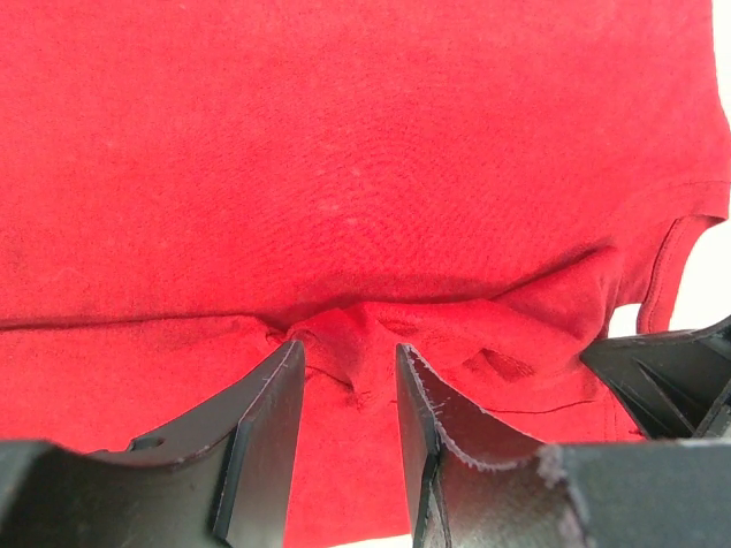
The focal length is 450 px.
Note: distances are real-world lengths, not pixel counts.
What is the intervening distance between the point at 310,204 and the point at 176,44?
80 mm

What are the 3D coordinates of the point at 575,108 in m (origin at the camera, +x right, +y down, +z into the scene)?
(0.108, -0.085, 0.228)

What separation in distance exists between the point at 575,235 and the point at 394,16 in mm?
146

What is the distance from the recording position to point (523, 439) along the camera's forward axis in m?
0.073

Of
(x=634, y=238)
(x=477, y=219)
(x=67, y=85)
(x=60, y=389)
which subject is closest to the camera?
(x=67, y=85)

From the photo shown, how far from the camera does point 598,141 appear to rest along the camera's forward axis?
9.31 inches

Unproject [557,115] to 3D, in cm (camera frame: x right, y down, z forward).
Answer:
(9.8, -8.1, 22.6)

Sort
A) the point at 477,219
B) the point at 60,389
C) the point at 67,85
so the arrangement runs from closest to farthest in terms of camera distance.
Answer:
the point at 67,85, the point at 60,389, the point at 477,219

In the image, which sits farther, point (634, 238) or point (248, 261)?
point (634, 238)

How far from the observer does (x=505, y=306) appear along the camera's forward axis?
0.756 feet

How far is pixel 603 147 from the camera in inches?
9.39

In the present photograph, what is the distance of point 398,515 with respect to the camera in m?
0.257

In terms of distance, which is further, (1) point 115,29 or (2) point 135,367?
(2) point 135,367

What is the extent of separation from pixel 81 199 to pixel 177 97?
55 millimetres

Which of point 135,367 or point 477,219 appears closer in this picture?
point 135,367

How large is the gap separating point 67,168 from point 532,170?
20.8 centimetres

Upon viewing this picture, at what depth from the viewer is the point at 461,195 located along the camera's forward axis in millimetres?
221

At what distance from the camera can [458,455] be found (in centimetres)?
6.2

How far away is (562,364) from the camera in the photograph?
238 mm

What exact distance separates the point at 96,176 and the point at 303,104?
3.42 inches

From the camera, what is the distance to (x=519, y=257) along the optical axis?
9.37 inches

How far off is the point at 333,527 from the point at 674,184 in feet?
0.908

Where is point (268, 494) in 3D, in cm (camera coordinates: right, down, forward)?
(-2.0, 4.6, 9.4)
